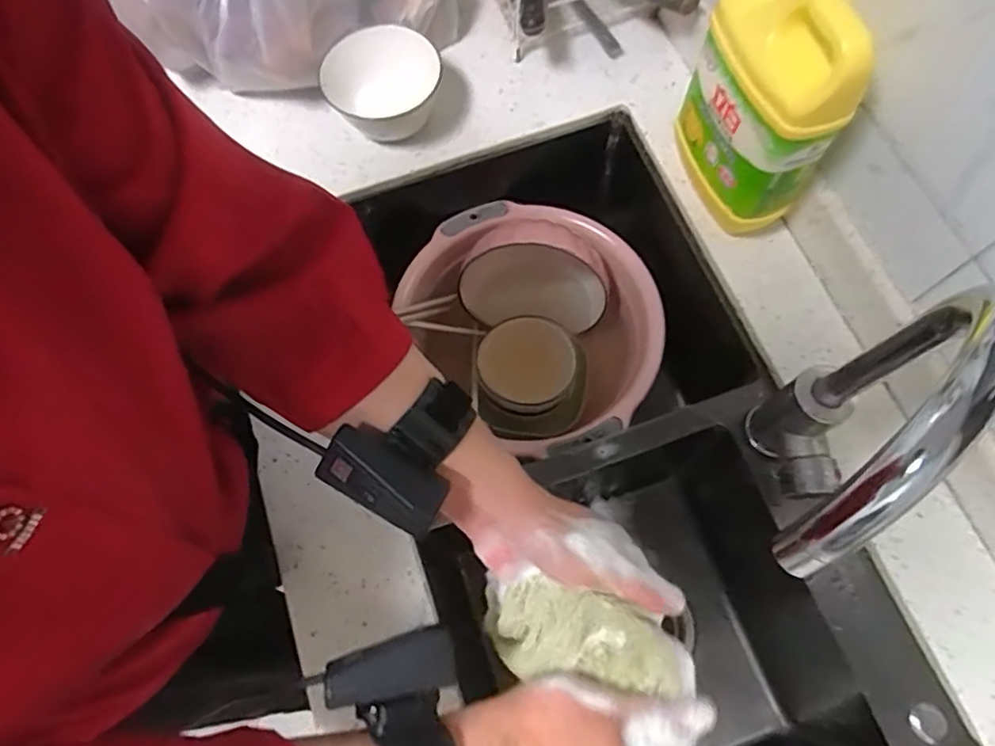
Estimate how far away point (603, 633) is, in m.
0.360
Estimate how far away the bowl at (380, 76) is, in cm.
66.8
